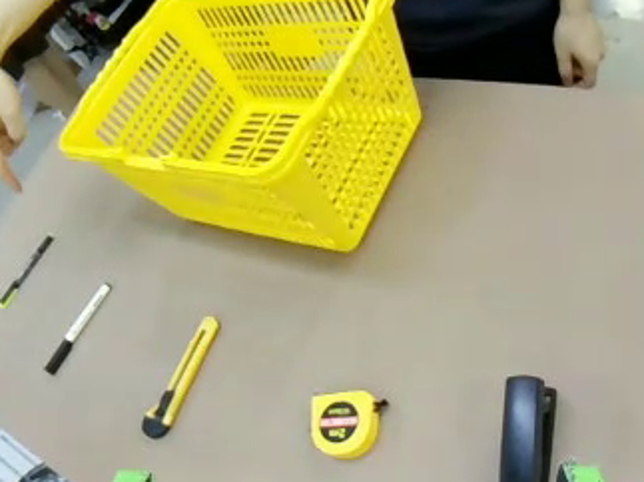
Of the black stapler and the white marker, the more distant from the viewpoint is the white marker.
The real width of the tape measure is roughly 6.1 cm.
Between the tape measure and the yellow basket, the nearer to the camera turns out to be the tape measure.
